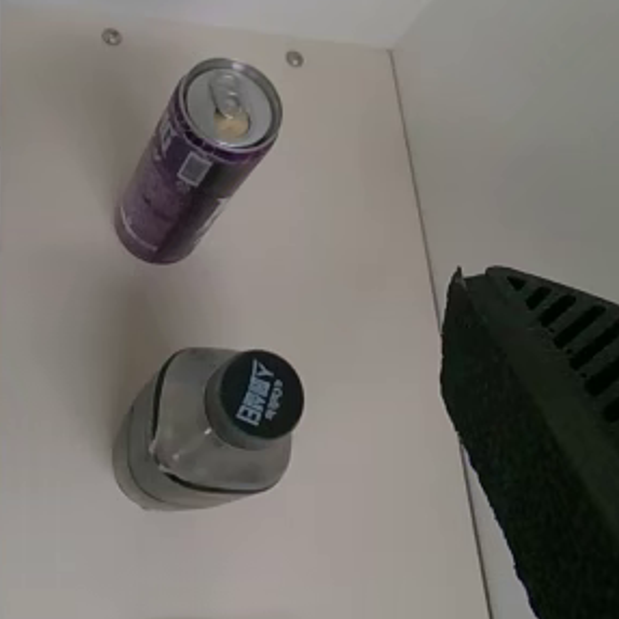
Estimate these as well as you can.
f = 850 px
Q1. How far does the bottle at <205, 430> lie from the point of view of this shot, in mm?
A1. It's about 367 mm away.

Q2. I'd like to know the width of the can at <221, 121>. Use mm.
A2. I'd say 51 mm.

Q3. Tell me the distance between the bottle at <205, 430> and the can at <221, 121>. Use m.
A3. Around 0.150 m.

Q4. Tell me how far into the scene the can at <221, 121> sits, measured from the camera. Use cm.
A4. That's 42.0 cm.

